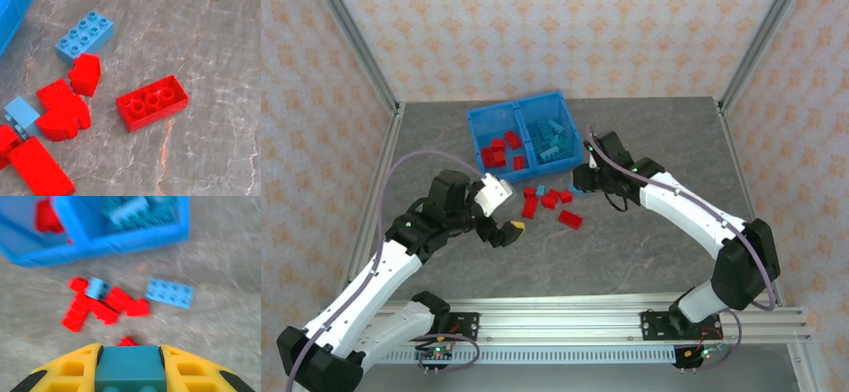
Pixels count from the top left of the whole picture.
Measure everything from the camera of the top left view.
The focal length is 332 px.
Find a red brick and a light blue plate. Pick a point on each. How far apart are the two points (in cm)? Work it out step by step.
Red brick: at (152, 102), depth ≈ 32.4 cm
Light blue plate: at (84, 36), depth ≈ 35.6 cm
Difference across the image ≈ 10.1 cm
Depth difference = 35.6 - 32.4 = 3.2 cm
Straight-line distance = sqrt(difference across the image^2 + depth difference^2) = sqrt(10.1^2 + 3.2^2) = 10.6 cm
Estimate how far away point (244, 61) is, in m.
0.36
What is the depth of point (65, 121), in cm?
30.4
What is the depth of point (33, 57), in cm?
37.4
